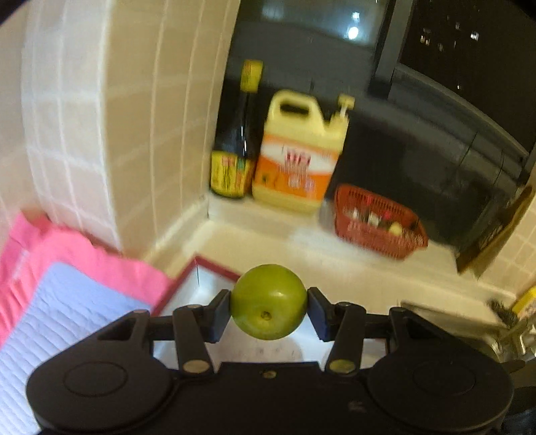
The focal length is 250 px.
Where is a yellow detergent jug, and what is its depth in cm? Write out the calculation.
Position in the image: (302, 147)
Endpoints: (262, 138), (338, 157)
Apparent size = √((338 − 262)² + (157 − 138)²) = 78 px
Real size ≈ 13.9 cm
Distance = focal length × real size ÷ apparent size = 250 × 13.9 ÷ 78 = 44.6 cm
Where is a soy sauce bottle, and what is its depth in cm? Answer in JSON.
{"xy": [235, 148], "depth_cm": 43.0}
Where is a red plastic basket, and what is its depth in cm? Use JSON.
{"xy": [360, 233], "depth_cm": 44.7}
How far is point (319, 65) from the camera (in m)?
0.36
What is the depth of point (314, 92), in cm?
39.3
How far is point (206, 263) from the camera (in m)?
0.28
